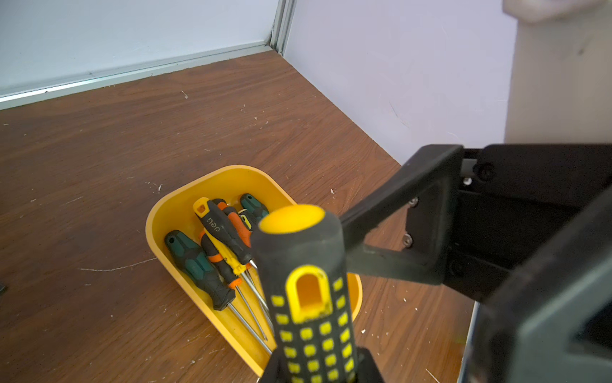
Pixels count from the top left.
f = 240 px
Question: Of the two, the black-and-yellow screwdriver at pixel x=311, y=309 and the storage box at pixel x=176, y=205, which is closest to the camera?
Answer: The black-and-yellow screwdriver

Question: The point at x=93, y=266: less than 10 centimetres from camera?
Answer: No

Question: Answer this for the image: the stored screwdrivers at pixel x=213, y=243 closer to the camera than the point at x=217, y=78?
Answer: Yes

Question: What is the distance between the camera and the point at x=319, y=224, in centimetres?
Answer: Roughly 6.3 centimetres

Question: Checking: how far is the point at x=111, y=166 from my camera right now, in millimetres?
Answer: Roughly 350 millimetres

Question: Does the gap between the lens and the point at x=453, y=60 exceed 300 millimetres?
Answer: Yes

